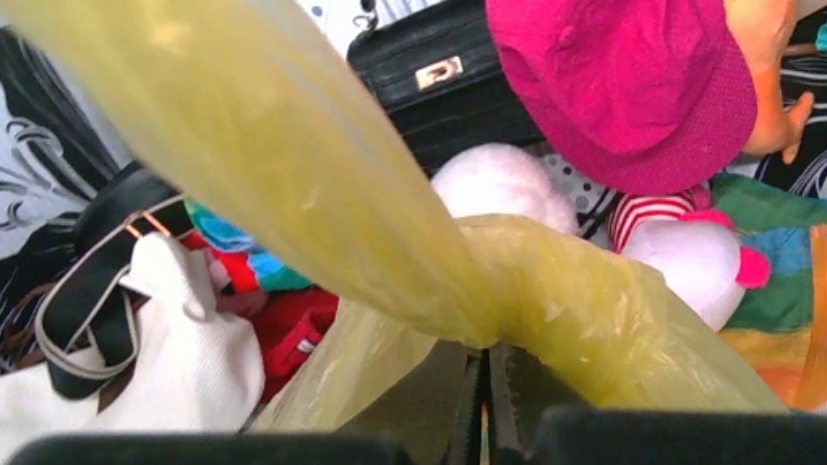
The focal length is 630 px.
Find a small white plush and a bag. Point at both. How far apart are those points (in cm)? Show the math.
Small white plush: pixel (492, 179), depth ≈ 53.7 cm
Bag: pixel (432, 68), depth ≈ 54.7 cm
Gap across the image ≈ 11.0 cm
Depth gap = 54.7 - 53.7 = 1.0 cm
Straight-line distance = √(gap across the image² + depth gap²) = √(11.0² + 1.0²) = 11.0 cm
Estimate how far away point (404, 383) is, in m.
0.10
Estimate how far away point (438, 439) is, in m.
0.07
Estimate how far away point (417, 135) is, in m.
0.60
